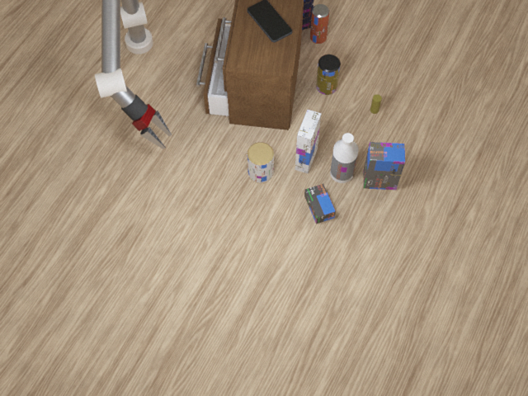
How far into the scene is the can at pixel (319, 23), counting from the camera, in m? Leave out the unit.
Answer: 2.35
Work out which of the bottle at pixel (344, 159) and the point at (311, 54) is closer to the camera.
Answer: bottle at pixel (344, 159)
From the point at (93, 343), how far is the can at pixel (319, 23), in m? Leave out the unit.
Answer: 1.15
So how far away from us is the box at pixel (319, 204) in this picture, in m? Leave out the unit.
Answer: 2.14
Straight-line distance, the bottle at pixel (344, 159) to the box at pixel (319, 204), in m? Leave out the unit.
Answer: 0.14
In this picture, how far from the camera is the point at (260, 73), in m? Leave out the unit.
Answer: 2.07
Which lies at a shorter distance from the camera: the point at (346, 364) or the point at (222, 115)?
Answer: point at (346, 364)
